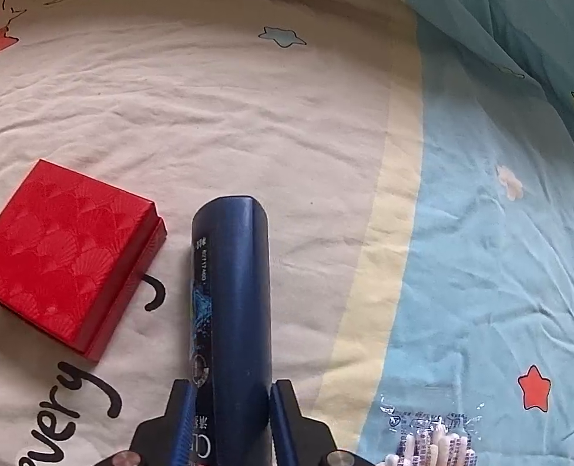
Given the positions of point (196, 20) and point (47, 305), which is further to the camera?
point (196, 20)

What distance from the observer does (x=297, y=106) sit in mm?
222

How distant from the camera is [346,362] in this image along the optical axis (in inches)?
6.17

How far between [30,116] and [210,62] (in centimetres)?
12.8

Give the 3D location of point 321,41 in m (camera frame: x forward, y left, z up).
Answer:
(0.261, -0.032, 0.155)

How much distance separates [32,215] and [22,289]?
0.034 meters

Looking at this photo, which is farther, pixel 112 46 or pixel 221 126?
pixel 112 46

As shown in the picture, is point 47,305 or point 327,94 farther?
point 327,94

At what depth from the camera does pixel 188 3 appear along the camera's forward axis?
267 mm

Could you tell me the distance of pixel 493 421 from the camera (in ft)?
0.509

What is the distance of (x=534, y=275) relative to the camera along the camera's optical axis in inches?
7.98

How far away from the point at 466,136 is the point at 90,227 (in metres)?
0.253

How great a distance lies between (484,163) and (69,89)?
296mm

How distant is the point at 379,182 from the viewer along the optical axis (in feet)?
0.677

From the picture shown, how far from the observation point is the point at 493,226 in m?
0.210

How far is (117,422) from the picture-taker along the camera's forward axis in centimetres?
12.6

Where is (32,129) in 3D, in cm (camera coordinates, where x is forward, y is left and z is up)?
(18.6, 16.0, 7.7)
